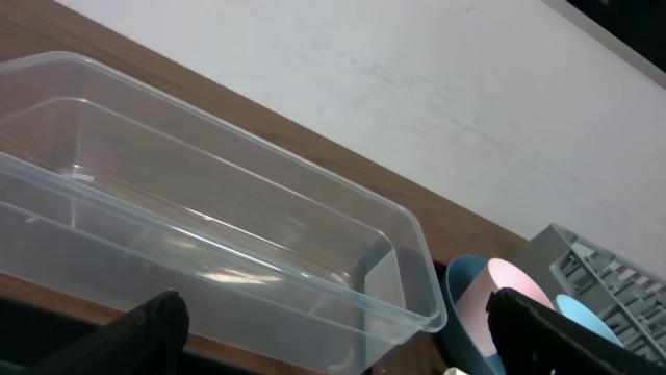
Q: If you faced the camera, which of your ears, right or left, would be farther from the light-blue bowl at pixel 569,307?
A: right
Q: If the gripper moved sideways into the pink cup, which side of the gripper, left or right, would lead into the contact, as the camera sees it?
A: right
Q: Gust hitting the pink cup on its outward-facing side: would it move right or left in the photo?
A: left
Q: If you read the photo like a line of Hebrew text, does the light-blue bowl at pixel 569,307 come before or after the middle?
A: before
